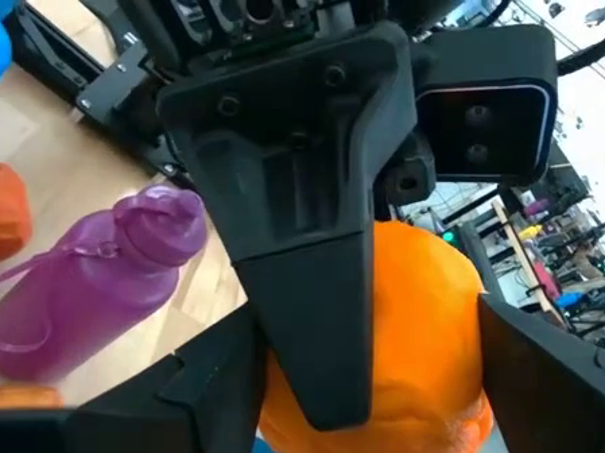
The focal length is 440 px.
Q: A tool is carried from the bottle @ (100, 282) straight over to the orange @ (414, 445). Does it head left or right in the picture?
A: right
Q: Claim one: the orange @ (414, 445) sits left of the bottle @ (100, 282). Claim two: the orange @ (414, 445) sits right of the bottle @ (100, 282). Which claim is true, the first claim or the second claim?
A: the second claim
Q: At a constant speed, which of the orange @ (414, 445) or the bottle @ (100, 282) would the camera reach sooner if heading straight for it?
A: the orange
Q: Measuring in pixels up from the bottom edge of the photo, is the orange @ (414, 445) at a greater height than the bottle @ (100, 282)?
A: no
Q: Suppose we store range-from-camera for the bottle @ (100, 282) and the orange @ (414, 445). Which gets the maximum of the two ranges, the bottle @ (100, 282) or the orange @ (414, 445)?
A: the bottle
